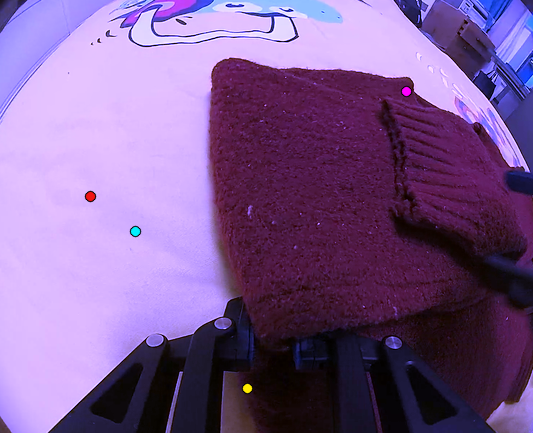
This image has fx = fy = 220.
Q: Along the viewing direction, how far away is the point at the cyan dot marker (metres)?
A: 0.117
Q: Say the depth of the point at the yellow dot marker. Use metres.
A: 0.092
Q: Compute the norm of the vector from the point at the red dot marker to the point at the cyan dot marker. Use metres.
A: 0.051
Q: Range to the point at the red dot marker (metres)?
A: 0.120
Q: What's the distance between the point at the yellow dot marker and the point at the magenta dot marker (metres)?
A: 0.290
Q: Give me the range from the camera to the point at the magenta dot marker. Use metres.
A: 0.178
